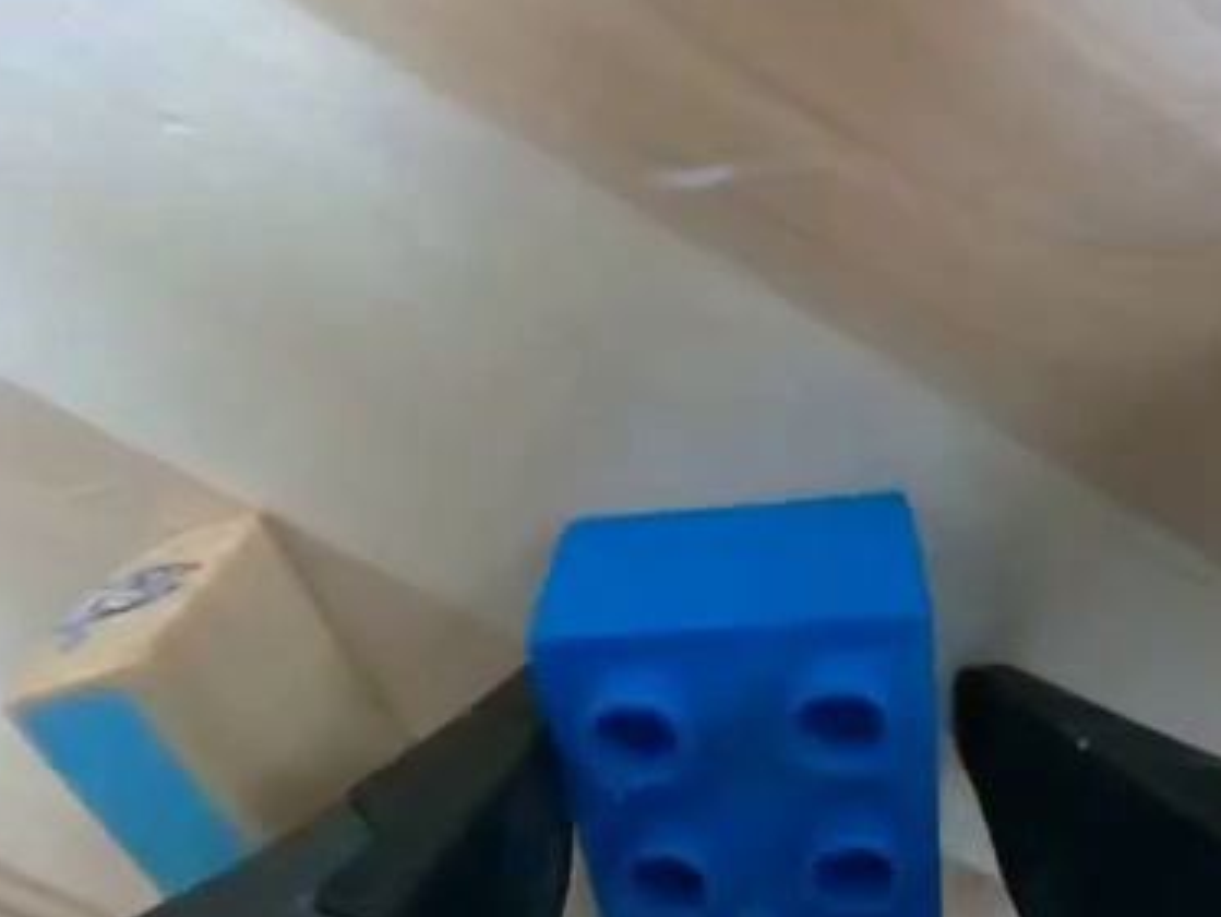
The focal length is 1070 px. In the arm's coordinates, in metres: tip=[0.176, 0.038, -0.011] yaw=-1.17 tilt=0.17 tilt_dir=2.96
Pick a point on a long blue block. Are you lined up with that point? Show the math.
Long blue block: pixel (741, 817)
Going straight down, the gripper lands at: (799, 709)
Gap right in the image ≈ -0.005 m
Gap up in the image ≈ 0.004 m
Image right, in the arm's axes = (cos(yaw), sin(yaw)) = (cos(-1.17), sin(-1.17)) = (0.390, -0.921)
Image up, in the arm's axes = (-sin(yaw), cos(yaw)) = (0.921, 0.390)
Move = gap right · image right + gap up · image up = -0.005 · (0.390, -0.921) + 0.004 · (0.921, 0.390) = (0.002, 0.006) m
New position = tip + move = (0.176, 0.038) + (0.002, 0.006) = (0.178, 0.044) m
Length of the move = √(0.002² + 0.006²) = 0.006 m
Lined up (within 0.02 m)? 0.006 < 0.02, so yes
